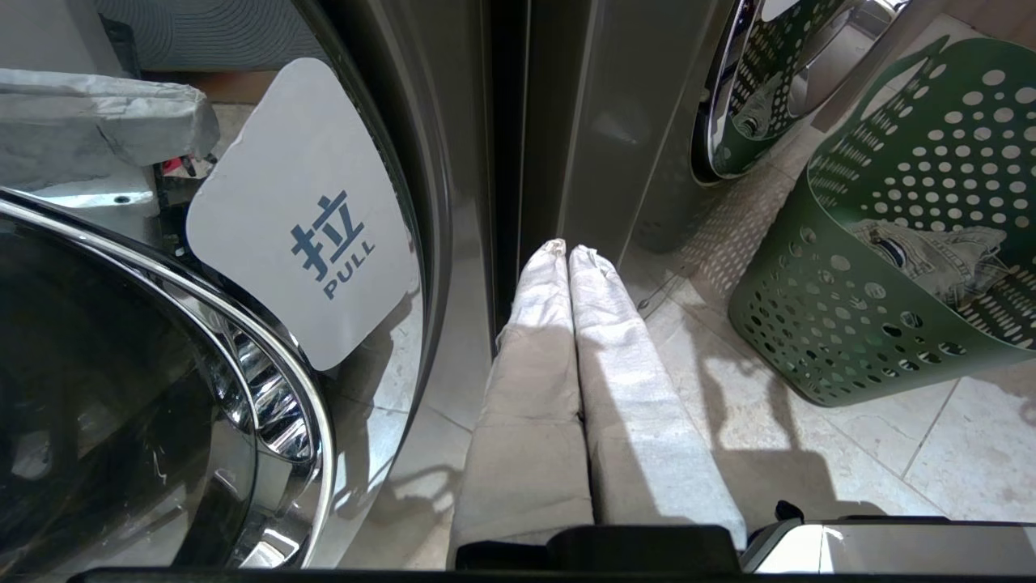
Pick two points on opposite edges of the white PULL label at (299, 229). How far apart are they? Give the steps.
Actual span ~ 5.3 cm
Opposite edges: (244, 289), (376, 148)
Span in the image = sqrt((376 - 244)**2 + (289 - 148)**2) = 193 px
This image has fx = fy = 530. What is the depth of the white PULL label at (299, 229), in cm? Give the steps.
Depth = focal length * actual span / span in the image = 530 * 5.3 / 193 = 14.6 cm
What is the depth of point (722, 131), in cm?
35.3
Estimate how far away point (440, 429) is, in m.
0.388
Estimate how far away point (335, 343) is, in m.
0.178
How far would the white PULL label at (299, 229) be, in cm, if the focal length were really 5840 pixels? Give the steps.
Depth = focal length * actual span / span in the image = 5840 * 5.3 / 193 = 160.4 cm
